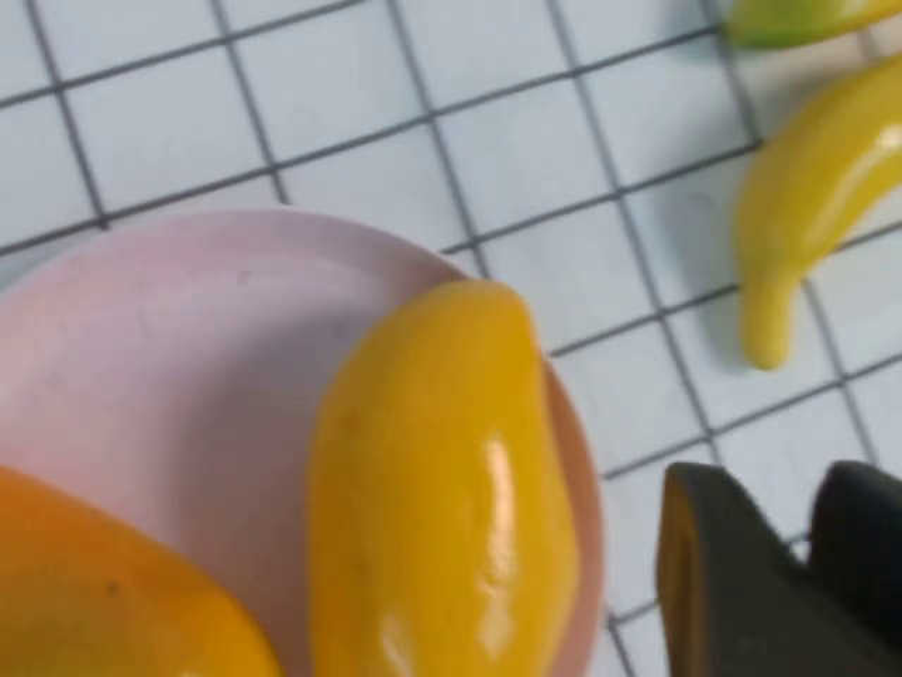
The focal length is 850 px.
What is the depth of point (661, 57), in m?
0.270
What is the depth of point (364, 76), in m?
0.258
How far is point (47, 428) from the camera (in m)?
0.232
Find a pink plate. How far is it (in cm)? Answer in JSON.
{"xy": [171, 353], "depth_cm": 23.8}
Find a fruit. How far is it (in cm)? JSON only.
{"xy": [443, 539], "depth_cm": 18.4}
